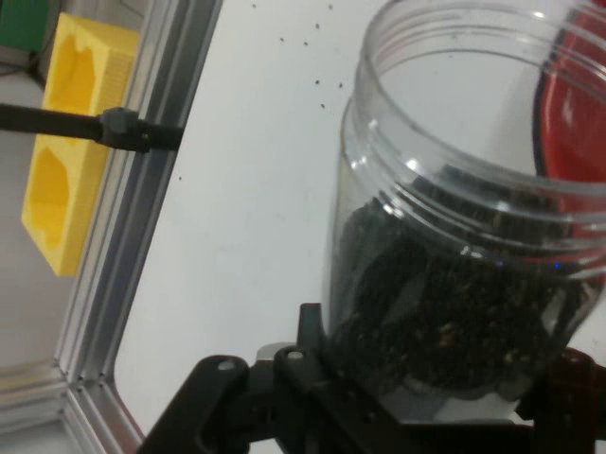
1. Who's farther from the camera here, pixel (265, 152) or pixel (16, 384)?
pixel (16, 384)
2. between the metal rail near (124, 228) and pixel (157, 242) which is further from camera
metal rail near (124, 228)
3. I need to know which of pixel (69, 43) and pixel (13, 297) is farther from the camera.
pixel (13, 297)
4. Could you tell me how far apart pixel (271, 218) and the metal rail near (124, 228) really are? Use millimetres. Roughly is fine. Number only.
322
5. Compute the depth of pixel (271, 218) in camera coordinates. Use millimetres. Roughly is fine. Number only.
418
6. Distance, pixel (157, 242) to pixel (16, 384)? Use millimetres. Roughly is fine. Number only.
364
7. Find the distance between pixel (226, 204) and the camera. Use millimetres. Roughly is fine. Number only.
455
8. From pixel (13, 297), how far is pixel (226, 204)? Use millimetres. Roughly is fine. Number only.
674
